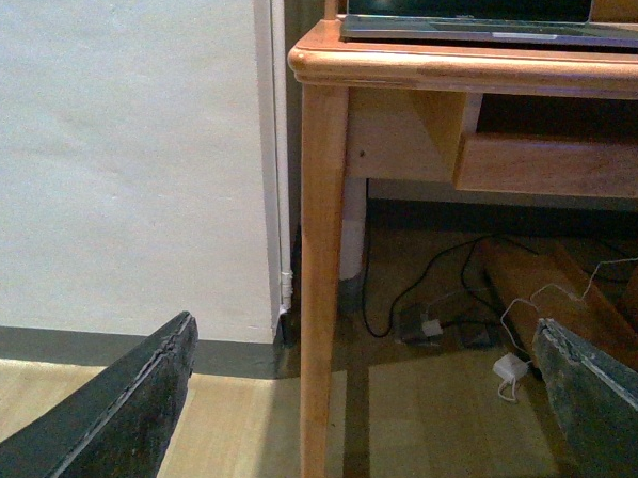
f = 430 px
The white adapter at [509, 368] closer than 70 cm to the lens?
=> no
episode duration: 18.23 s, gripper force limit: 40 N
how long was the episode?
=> 18.23 s
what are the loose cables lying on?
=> the floor
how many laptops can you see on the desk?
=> There is one laptop on the desk.
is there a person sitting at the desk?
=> no, nobody's there
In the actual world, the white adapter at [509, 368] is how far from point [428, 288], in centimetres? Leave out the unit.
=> 34.9
